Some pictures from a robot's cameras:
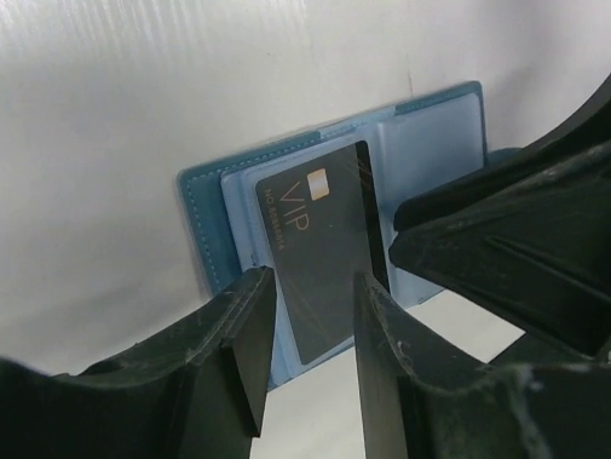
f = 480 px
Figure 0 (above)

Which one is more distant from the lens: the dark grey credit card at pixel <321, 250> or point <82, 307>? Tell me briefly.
The dark grey credit card at pixel <321, 250>, by depth.

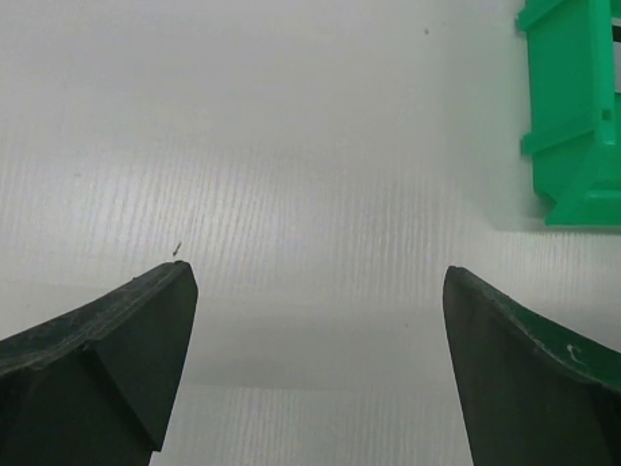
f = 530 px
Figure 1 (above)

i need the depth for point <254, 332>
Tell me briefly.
Close to 0.307 meters.

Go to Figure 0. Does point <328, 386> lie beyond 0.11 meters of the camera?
yes

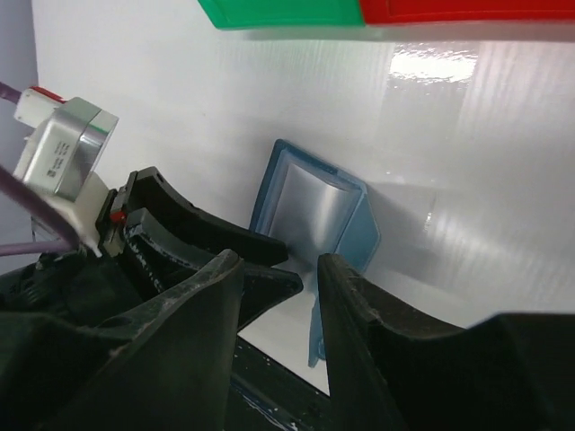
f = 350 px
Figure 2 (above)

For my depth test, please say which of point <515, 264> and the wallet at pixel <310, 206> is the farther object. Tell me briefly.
The wallet at pixel <310, 206> is further away.

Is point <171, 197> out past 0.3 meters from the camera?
no

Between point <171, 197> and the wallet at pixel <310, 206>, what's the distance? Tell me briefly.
About 0.104 meters apart.

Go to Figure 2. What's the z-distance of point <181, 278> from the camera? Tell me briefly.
0.191 meters from the camera.

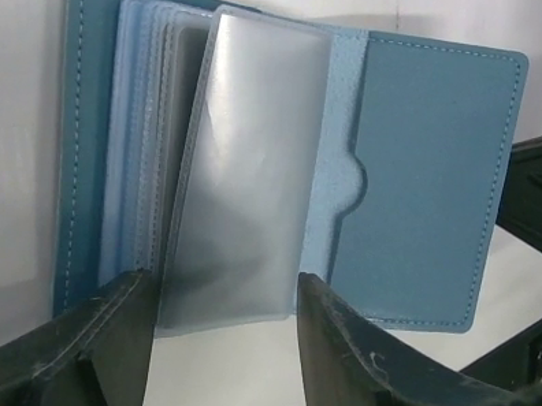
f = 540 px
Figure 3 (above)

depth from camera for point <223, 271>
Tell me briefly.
Maybe 0.161 meters.

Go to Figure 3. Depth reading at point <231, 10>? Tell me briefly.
I'd estimate 0.137 meters.

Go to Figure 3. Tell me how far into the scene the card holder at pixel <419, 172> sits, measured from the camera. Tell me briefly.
I'd say 0.175 meters.

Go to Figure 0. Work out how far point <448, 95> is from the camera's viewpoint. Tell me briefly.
I'd estimate 0.224 meters.

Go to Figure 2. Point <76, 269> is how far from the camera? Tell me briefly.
0.192 meters or so.

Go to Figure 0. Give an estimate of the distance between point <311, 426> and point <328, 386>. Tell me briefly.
About 0.021 meters apart.

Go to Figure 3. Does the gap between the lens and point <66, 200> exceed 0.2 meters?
no

